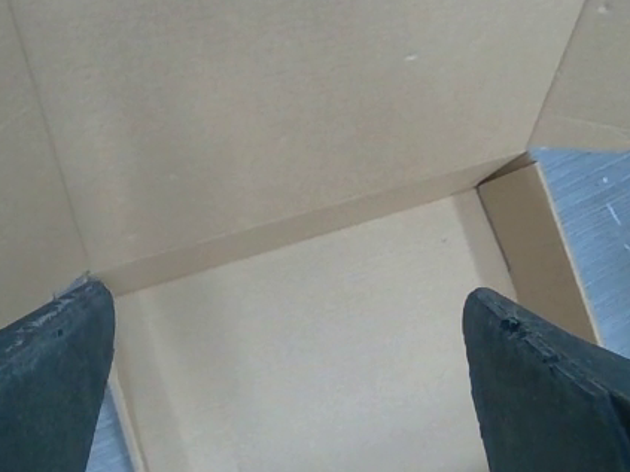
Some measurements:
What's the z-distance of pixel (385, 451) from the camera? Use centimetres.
Roughly 38.7 cm from the viewpoint.
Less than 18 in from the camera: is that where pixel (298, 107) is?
yes
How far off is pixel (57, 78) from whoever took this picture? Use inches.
Roughly 8.6 in.
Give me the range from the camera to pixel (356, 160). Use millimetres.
Roughly 320 mm.
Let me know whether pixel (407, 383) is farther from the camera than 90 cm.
no
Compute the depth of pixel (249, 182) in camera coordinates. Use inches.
Looks like 11.7 in.
